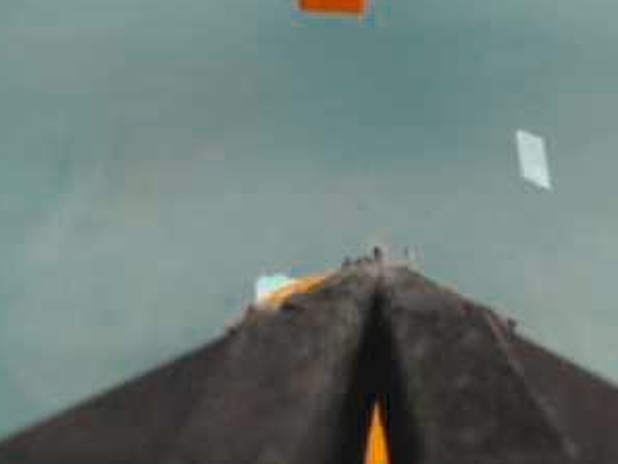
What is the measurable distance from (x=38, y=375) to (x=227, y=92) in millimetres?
214

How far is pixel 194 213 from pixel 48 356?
105 mm

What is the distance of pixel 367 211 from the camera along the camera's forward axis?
0.593m

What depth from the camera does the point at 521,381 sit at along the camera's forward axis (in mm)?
105

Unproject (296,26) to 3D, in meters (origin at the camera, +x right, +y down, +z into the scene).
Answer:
(-0.007, -0.112, 0.726)

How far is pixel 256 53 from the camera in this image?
2.310ft

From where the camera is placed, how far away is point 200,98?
0.669 meters

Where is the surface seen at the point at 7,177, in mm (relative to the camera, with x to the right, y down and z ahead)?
(-139, -25, 617)

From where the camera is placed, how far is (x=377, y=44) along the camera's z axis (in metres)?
0.709

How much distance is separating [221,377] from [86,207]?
50.1 cm

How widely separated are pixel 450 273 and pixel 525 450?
1.535 ft

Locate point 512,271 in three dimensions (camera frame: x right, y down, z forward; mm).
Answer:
(86, 17, 558)

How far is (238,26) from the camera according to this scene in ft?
2.385

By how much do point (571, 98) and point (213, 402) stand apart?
23.08 inches

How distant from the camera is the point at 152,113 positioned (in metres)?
0.660

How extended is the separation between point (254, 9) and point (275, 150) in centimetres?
14.0

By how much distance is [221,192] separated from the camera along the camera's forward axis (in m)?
0.607

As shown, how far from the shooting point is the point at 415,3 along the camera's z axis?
29.33 inches
